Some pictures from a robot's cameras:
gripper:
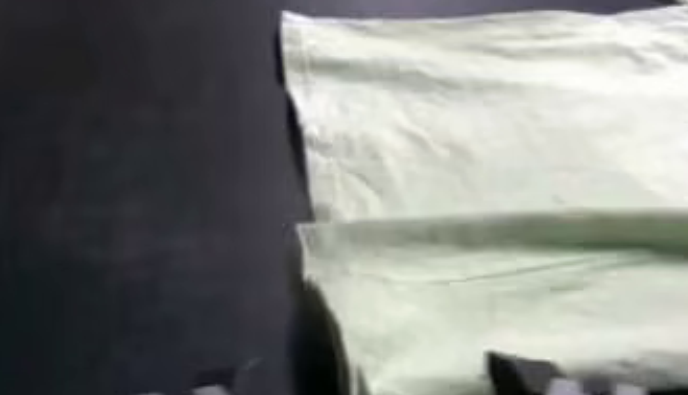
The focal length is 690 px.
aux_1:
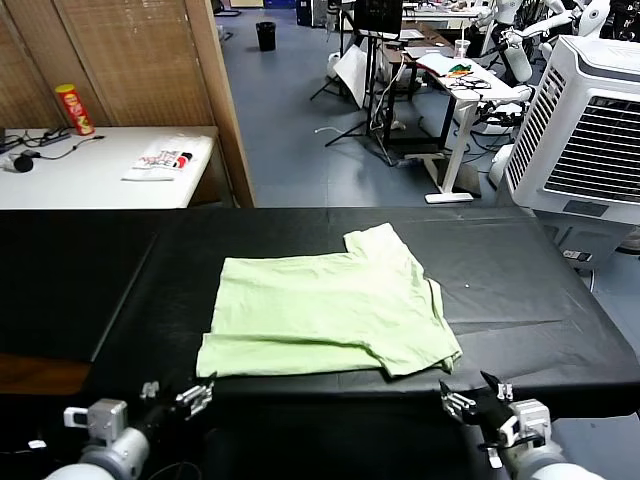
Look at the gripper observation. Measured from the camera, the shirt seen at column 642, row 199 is 357 mm away.
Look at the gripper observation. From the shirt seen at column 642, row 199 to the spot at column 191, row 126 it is 250 mm.
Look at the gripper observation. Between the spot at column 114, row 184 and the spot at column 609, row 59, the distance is 344 mm.
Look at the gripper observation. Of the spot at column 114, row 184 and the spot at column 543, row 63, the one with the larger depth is the spot at column 543, row 63.
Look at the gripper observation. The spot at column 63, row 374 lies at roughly 260 mm from the camera.
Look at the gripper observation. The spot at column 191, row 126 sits 395 mm from the camera.
